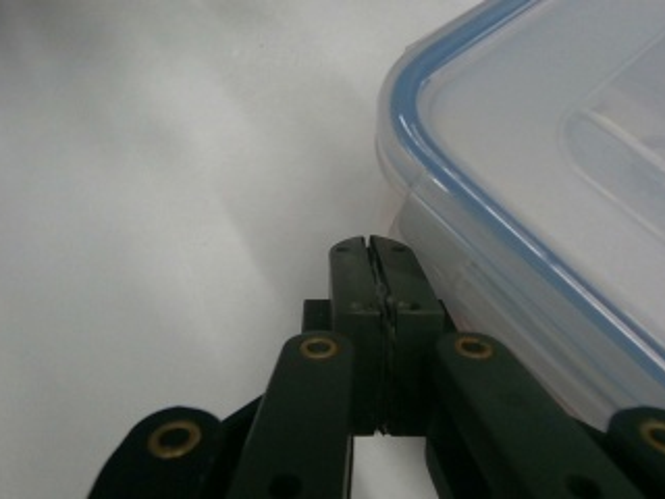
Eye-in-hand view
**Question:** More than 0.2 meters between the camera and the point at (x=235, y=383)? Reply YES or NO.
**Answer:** NO.

